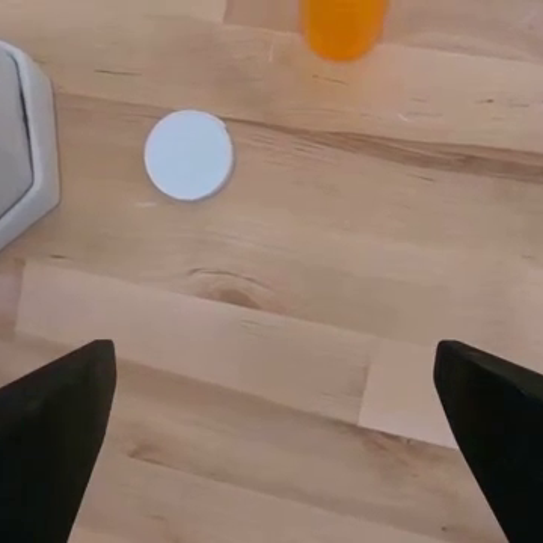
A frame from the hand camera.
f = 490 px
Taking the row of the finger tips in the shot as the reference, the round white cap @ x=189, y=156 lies above it.
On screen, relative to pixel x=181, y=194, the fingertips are lower.
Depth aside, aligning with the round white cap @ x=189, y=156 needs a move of 0.034 m to the left and 0.025 m up.
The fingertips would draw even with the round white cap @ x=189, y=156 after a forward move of 0.158 m.
